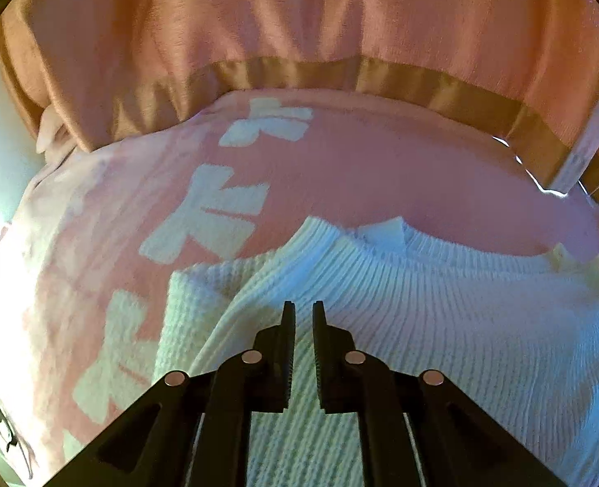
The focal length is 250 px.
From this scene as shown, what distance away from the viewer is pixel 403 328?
0.139m

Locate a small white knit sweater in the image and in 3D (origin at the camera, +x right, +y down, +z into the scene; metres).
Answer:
(447,325), at (0.098, 0.054, 0.140)

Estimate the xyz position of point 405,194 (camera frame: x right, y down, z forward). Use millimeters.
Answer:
(96, -44, 212)

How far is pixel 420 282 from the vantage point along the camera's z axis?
0.512 ft

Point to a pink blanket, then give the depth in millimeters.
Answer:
(365,181), 221 millimeters

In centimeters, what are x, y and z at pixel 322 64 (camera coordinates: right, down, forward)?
(2.6, -20.8, 24.1)

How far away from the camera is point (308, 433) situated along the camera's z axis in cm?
11.0

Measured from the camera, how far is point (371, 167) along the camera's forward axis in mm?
232

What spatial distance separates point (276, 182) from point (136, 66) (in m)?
0.247

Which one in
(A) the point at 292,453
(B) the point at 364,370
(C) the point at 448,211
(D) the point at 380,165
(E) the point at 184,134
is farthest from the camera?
(E) the point at 184,134

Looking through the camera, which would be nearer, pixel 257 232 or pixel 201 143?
pixel 257 232

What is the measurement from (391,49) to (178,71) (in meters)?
0.247

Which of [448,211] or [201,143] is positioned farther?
[201,143]

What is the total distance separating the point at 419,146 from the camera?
0.249 metres

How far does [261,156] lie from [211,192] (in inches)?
2.51

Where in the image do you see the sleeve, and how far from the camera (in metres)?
(197, 304), 0.133 metres

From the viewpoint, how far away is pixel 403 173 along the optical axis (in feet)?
0.747

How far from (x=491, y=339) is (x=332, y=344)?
13.7 cm

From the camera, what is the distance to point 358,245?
162 mm

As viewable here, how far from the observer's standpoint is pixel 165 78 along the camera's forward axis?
0.232m
